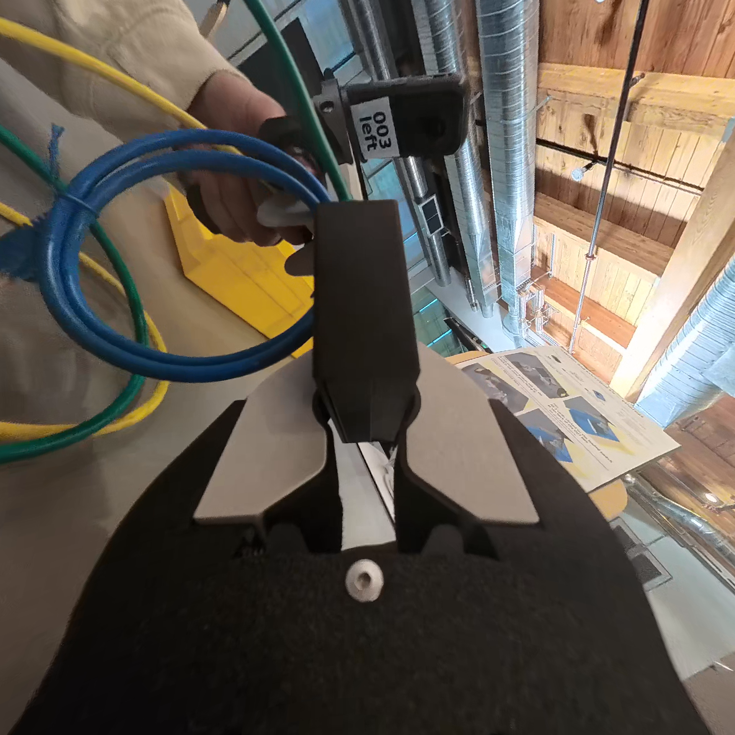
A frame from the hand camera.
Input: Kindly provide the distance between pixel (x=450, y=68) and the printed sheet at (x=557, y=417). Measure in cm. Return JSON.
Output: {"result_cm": 378.8}
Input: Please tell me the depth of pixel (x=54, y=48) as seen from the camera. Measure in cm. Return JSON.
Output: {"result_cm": 12.4}
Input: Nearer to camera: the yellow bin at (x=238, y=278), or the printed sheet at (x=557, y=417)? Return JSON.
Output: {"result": "yellow bin"}
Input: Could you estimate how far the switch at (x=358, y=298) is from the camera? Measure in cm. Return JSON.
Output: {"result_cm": 7.2}
